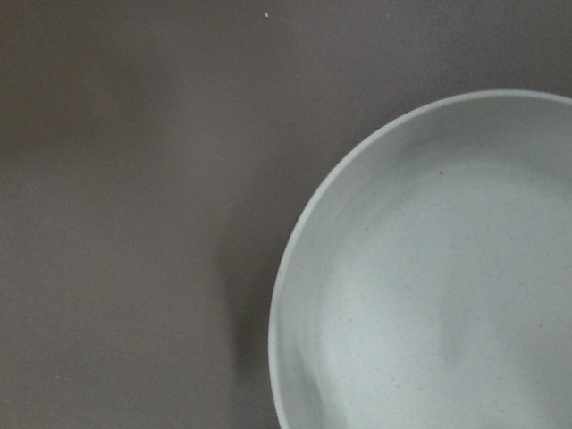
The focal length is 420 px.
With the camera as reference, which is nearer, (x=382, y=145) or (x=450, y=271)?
(x=382, y=145)

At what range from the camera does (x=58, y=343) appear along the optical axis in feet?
0.574

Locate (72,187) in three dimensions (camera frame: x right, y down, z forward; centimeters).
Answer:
(-9.5, -1.3, 18.4)

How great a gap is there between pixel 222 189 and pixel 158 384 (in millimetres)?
88

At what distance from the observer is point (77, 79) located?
191 millimetres

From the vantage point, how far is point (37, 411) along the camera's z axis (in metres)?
0.171

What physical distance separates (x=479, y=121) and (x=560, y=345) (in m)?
0.105

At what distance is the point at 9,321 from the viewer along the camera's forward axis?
6.89 inches

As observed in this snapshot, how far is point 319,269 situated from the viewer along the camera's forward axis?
0.559 feet

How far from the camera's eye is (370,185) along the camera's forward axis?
0.173 m

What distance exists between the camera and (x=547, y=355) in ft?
0.593

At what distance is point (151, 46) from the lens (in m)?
0.195

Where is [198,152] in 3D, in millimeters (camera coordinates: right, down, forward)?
(-40, -29, 189)

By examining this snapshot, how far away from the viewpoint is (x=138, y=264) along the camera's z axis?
18.1 cm

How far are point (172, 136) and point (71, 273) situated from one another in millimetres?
74

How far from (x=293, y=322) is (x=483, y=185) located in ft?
0.343

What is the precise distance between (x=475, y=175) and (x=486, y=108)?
33 millimetres

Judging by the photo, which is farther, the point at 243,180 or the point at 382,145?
the point at 243,180

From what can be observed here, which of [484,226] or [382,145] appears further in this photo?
[484,226]

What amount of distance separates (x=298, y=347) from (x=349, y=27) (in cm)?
15.0

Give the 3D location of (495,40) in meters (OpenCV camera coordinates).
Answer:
(0.103, -0.087, 0.205)
